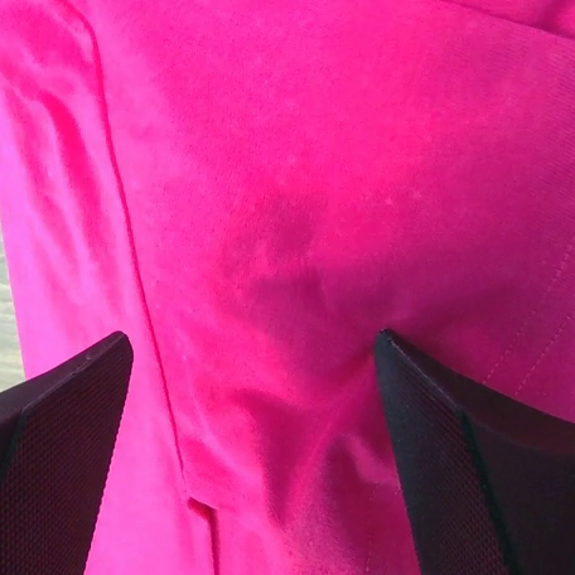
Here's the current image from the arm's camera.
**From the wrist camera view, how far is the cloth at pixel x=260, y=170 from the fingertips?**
5.1 centimeters

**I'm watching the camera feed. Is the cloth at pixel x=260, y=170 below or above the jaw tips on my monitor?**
above

